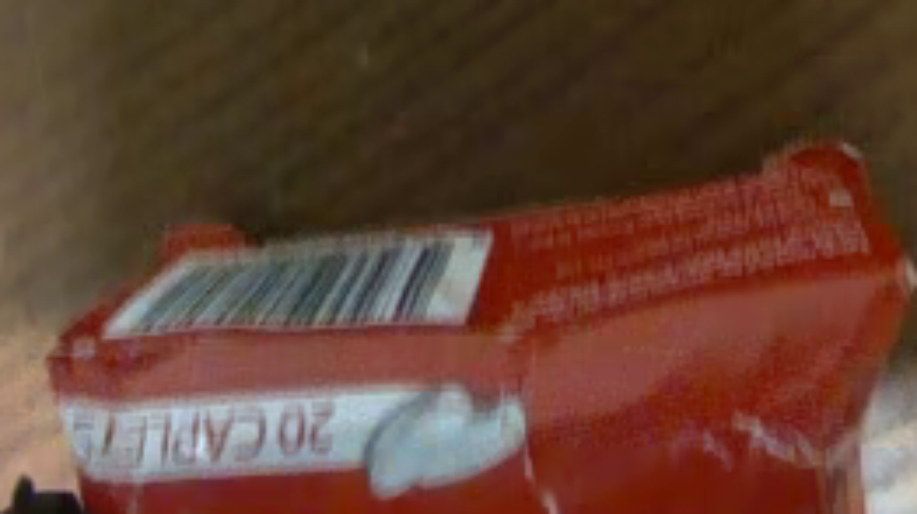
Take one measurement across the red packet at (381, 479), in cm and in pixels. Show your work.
Real span: about 5.8 cm
Edge pixels: (82, 479), (855, 479)
Span in the image = 855 - 82 = 773 px
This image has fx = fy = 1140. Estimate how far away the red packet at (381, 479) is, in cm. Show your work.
Distance = focal length * real span / span in the image = 1140 * 5.8 / 773 = 8.6 cm
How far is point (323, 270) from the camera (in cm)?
9.1
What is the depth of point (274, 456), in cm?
8.0
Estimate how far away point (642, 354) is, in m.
0.079
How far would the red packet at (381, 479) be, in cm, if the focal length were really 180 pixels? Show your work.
Distance = focal length * real span / span in the image = 180 * 5.8 / 773 = 1.4 cm
